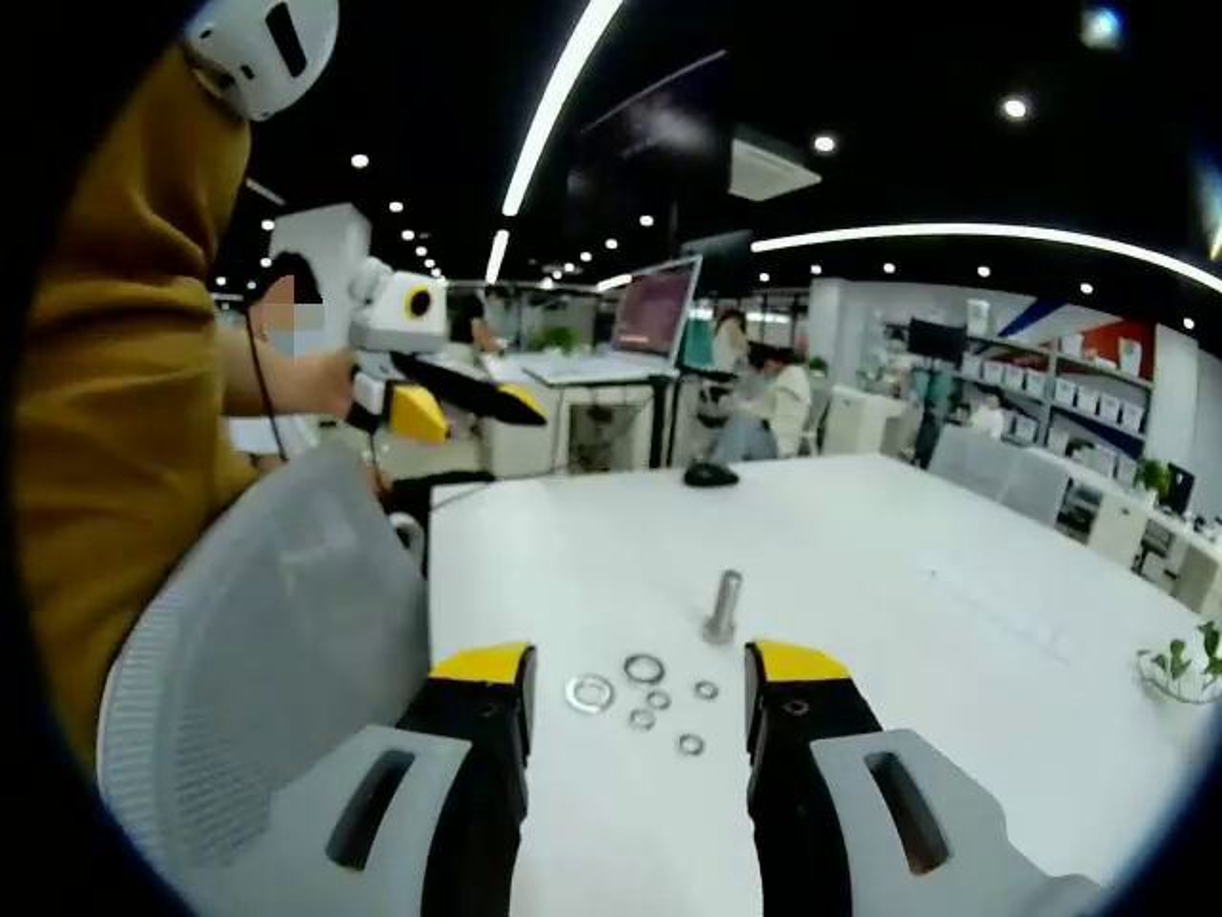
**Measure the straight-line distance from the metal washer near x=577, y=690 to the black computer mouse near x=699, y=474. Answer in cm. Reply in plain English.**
The distance is about 47.6 cm.

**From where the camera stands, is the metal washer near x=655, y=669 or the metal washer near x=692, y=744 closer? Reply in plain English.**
Looks like the metal washer near x=692, y=744.

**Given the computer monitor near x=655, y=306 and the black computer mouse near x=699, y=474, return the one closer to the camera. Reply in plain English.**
The black computer mouse is nearer the lens.

